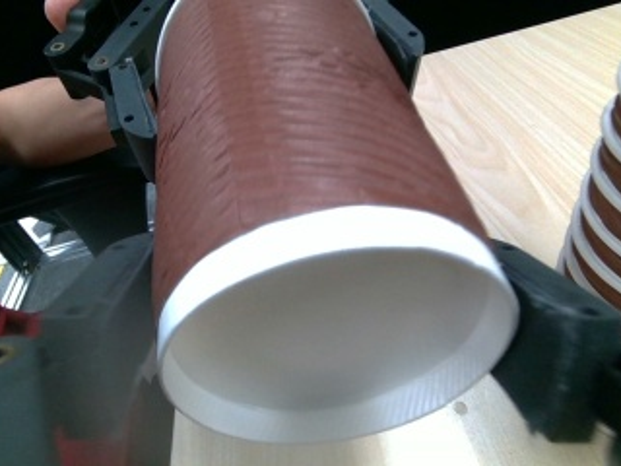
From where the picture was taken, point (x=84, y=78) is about 5.3 inches away.
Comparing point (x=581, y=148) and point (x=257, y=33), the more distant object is point (x=581, y=148).
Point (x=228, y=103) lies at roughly 3.3 inches from the camera.
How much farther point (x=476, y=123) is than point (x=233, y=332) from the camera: 12.4 inches.
